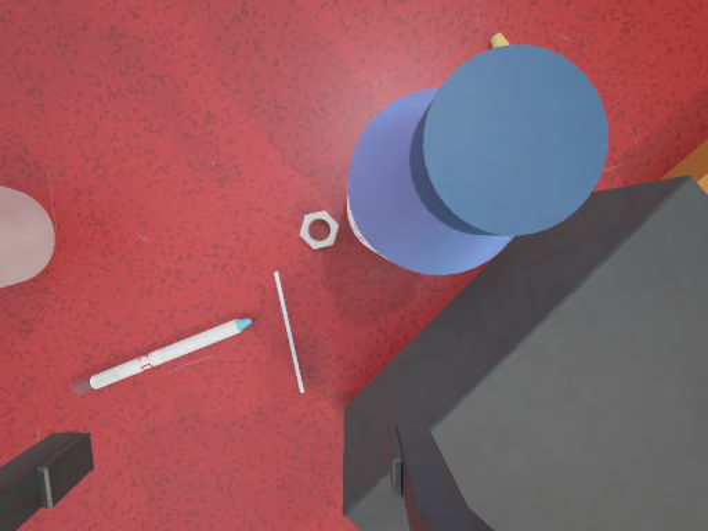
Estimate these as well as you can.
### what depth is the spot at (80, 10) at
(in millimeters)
200

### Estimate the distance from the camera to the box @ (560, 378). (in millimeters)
133

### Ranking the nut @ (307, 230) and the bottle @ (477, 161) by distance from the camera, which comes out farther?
nut

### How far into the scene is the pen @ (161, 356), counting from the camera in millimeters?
208

